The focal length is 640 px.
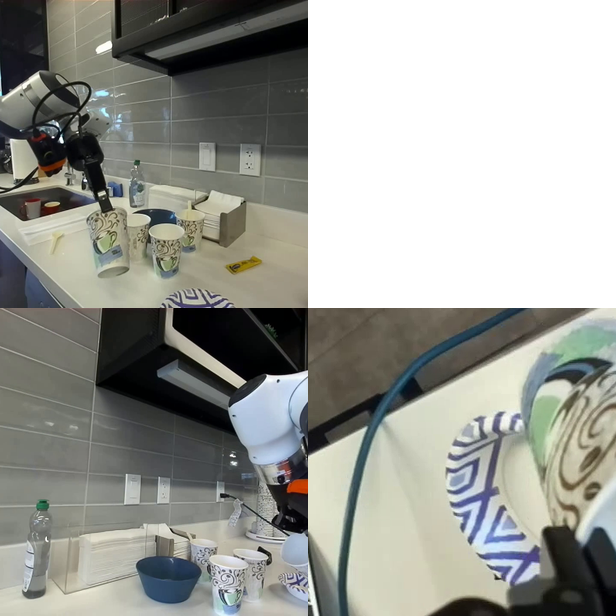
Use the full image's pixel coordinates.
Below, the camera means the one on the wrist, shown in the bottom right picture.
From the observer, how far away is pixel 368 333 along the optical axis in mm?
1957

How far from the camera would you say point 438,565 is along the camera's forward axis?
0.615m

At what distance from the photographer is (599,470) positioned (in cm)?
15.8

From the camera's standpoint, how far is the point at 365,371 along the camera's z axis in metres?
2.066

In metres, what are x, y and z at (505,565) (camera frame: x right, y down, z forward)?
(0.034, 0.080, 0.484)

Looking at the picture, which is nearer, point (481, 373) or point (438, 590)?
point (481, 373)

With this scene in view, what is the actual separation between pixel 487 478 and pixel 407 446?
4.00 inches

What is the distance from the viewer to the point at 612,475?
15.0 cm

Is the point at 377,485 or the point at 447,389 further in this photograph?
the point at 377,485

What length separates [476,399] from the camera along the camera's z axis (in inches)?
18.25

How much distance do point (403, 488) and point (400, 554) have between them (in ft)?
0.303

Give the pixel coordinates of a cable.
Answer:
(390,398)

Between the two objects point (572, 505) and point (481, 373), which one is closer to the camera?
point (572, 505)

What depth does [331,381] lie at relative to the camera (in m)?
2.217

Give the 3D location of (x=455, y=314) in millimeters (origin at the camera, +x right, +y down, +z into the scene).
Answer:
(-17, -382, 1674)

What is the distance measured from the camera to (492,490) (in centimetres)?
49.0

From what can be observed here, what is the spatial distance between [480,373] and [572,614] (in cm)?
33.7
